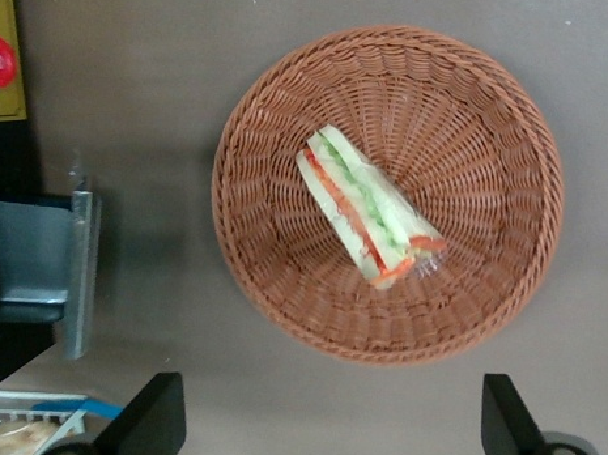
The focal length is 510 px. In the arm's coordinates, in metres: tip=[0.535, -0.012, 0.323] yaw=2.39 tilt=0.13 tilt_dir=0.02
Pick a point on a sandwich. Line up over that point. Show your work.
Sandwich: pixel (369, 211)
Spot straight below the gripper: (383, 215)
Gap right in the image ≈ -0.011 m
Gap up in the image ≈ 0.002 m
Image right, in the arm's axes = (cos(yaw), sin(yaw)) = (cos(2.39), sin(2.39)) = (-0.731, 0.683)
Image up, in the arm's axes = (-sin(yaw), cos(yaw)) = (-0.683, -0.731)
Move = gap right × image right + gap up × image up = -0.011 × (-0.731, 0.683) + 0.002 × (-0.683, -0.731) = (0.007, -0.009) m
New position = tip + move = (0.535, -0.012) + (0.007, -0.009) = (0.542, -0.021) m
Length of the move = √(0.007² + (-0.009)²) = 0.011 m
Lined up already (within 0.02 m)? 0.011 < 0.02, so yes
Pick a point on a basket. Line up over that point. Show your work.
Basket: pixel (502, 148)
Spot straight below the gripper: (383, 215)
Gap right in the image ≈ 0.097 m
Gap up in the image ≈ 0.038 m
Image right, in the arm's axes = (cos(yaw), sin(yaw)) = (cos(2.39), sin(2.39)) = (-0.731, 0.683)
Image up, in the arm's axes = (-sin(yaw), cos(yaw)) = (-0.683, -0.731)
Move = gap right × image right + gap up × image up = 0.097 × (-0.731, 0.683) + 0.038 × (-0.683, -0.731) = (-0.097, 0.038) m
New position = tip + move = (0.535, -0.012) + (-0.097, 0.038) = (0.438, 0.026) m
Length of the move = √((-0.097)² + 0.038²) = 0.104 m
Lined up already (within 0.02 m)? 0.104 ≥ 0.02, so no
